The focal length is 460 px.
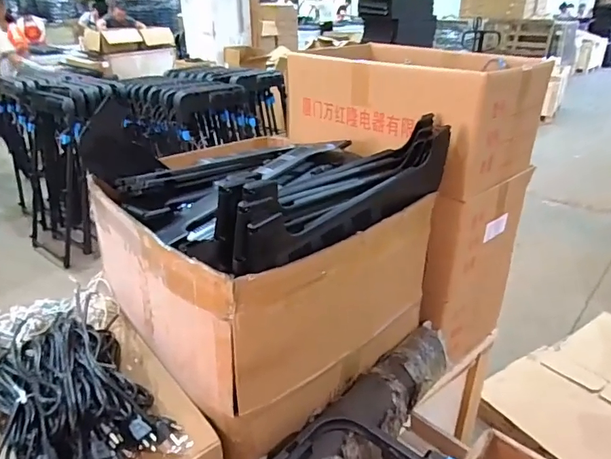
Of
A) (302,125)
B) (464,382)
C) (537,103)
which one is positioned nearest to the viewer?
(537,103)

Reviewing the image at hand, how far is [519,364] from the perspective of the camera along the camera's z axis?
2128mm

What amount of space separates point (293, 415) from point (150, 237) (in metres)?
0.42

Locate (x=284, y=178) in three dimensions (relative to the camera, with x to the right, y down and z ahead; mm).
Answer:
(-45, -107, 954)

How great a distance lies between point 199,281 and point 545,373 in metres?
1.93

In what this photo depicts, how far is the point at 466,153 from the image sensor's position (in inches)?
35.95

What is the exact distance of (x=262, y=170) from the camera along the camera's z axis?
1.00 metres

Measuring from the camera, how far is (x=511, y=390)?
208.8 cm

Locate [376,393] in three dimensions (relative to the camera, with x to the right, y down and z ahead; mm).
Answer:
(143, 330, 922)

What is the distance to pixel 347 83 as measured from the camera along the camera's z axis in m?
1.07

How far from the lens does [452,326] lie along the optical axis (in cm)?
112.9

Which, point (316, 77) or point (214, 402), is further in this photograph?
point (316, 77)

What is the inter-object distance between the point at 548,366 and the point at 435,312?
133.3 centimetres

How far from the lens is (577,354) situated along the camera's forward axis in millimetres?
2130

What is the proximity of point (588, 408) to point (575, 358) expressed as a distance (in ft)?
0.89

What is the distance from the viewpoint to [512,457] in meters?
0.82

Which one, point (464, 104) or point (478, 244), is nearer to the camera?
point (464, 104)

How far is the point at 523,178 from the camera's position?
1.13 meters

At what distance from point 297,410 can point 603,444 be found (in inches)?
61.60

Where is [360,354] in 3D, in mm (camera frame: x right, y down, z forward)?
(112, 253, 926)

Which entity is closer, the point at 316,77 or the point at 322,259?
the point at 322,259

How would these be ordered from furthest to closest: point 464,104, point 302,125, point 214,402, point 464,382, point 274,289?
point 464,382 → point 302,125 → point 464,104 → point 214,402 → point 274,289

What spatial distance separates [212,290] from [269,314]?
0.310 ft
